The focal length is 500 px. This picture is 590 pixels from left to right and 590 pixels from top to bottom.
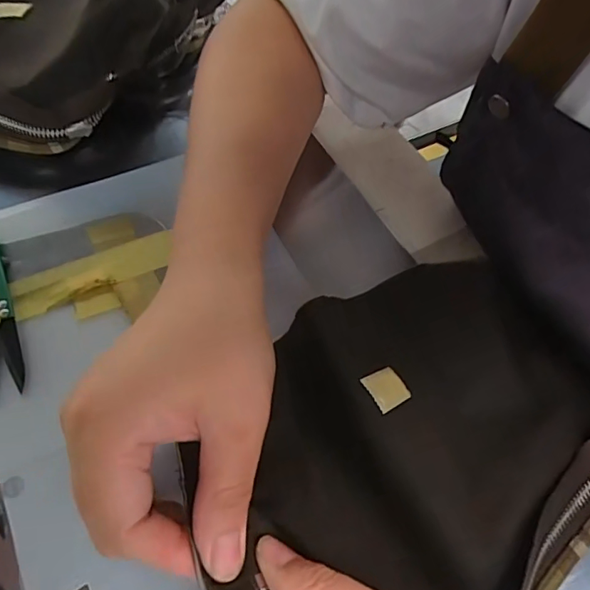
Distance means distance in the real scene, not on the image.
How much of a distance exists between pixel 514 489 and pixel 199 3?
1.245 feet

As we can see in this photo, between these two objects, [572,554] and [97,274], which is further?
[97,274]

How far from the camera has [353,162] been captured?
36.7 cm

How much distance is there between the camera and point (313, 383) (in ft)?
0.782

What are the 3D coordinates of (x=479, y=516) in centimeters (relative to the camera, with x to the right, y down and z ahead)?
(7.6, 9.2, 20.7)

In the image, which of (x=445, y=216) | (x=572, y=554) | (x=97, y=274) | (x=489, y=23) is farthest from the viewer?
(x=445, y=216)

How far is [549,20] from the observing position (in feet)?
0.695

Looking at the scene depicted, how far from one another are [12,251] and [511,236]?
26.9 centimetres

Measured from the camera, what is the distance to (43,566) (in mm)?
207

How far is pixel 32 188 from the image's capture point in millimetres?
336

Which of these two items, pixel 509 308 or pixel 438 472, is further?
pixel 509 308

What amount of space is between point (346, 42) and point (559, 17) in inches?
4.45

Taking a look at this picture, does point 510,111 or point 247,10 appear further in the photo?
point 247,10

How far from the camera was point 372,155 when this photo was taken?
37.1cm

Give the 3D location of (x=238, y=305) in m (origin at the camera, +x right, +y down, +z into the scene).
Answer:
(-0.022, 0.004, 0.194)

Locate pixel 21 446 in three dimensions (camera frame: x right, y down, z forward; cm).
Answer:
(-12.4, 6.9, 23.1)

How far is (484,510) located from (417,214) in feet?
0.641

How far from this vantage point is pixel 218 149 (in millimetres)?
241

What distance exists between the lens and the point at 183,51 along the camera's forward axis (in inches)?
14.78

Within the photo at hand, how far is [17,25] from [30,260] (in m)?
0.179

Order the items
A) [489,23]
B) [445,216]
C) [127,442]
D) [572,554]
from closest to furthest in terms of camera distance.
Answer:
[127,442], [572,554], [489,23], [445,216]

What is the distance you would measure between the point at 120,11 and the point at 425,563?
33.0cm

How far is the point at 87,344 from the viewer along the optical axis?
0.853 feet
